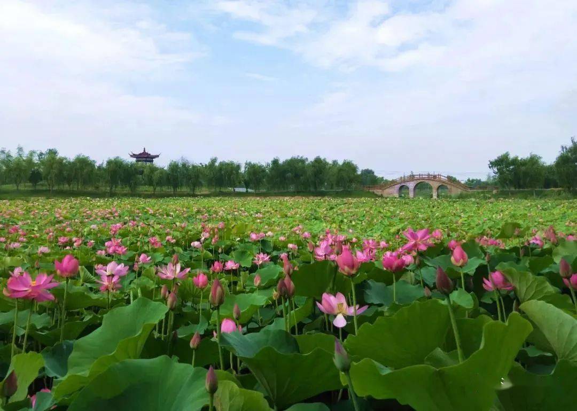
Not the length, the width: how wide is the lotus bud located at (341, 357)? [metres] Digits only.

0.04

Estimate depth: the lotus stem located at (454, 329). [metres] Digits only.

1.56

The lotus bud located at (341, 357) vs the open lotus bloom located at (338, 308), which is nearer the lens?

lotus bud

